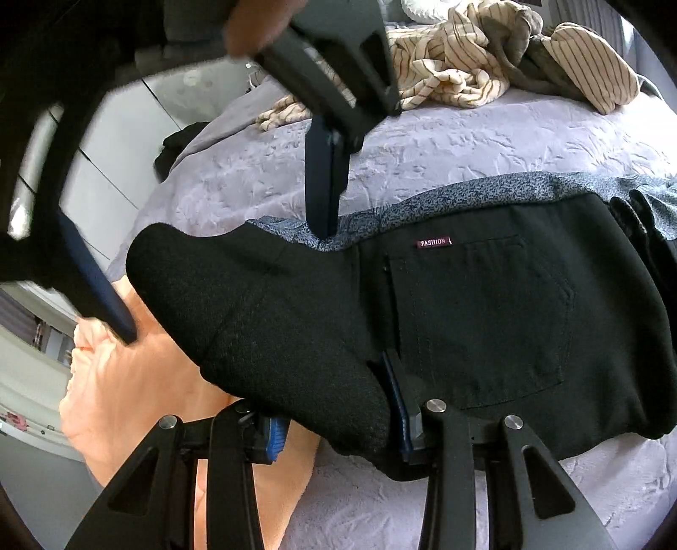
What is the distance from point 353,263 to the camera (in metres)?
0.173

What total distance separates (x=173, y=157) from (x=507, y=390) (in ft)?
5.817

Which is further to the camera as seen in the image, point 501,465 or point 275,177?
point 275,177

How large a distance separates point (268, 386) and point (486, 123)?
1.149 feet

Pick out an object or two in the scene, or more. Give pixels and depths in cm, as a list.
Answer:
- grey bedspread [465, 143]: 22.8 cm
- black pants [486, 321]: 13.2 cm
- blue-grey patterned garment [444, 203]: 17.0 cm

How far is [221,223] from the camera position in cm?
31.6

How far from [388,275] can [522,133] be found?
262mm

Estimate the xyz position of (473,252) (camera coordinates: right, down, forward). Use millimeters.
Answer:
(87, -23, 154)

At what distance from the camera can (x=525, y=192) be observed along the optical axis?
0.508ft

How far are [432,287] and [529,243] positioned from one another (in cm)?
8.1

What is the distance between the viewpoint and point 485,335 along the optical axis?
0.129 metres

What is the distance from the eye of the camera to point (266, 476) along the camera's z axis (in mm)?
126

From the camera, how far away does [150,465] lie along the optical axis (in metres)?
0.046

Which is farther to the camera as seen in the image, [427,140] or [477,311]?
[427,140]

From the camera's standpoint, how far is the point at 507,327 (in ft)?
0.414

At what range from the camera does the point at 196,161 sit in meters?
0.551

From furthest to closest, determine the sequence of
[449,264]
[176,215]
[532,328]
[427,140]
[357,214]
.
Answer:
[176,215]
[427,140]
[357,214]
[449,264]
[532,328]

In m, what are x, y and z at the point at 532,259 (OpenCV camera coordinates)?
(0.127, -0.019, 0.139)
